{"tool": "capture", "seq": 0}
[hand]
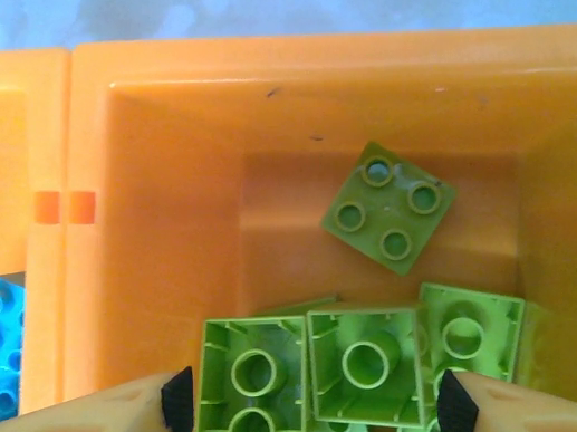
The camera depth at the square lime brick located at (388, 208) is 132mm.
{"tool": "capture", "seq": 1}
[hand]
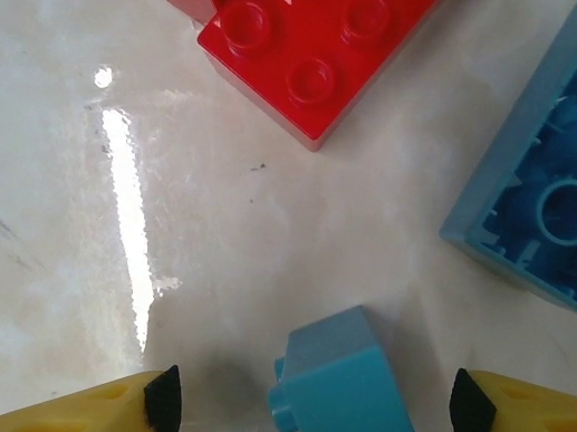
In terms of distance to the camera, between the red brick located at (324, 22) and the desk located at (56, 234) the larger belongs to the desk.
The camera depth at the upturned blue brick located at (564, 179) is 84mm.
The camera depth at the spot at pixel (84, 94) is 109mm.
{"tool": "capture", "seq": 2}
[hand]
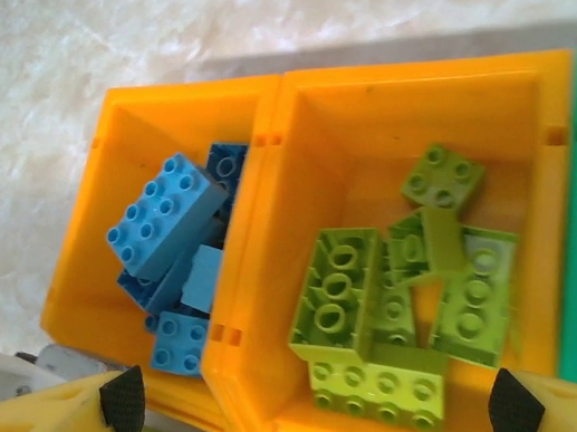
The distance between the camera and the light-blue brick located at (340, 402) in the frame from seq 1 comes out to 77mm.
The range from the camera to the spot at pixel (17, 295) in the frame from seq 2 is 382mm.
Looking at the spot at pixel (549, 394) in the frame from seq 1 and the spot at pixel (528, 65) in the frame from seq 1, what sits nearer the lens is the spot at pixel (549, 394) in the frame from seq 1.
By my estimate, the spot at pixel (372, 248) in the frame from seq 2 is 207mm from the camera.
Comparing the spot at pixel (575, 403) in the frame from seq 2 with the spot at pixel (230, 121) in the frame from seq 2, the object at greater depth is the spot at pixel (230, 121) in the frame from seq 2.
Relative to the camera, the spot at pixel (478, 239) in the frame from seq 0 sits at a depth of 141mm.
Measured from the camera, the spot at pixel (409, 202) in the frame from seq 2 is 234mm away.
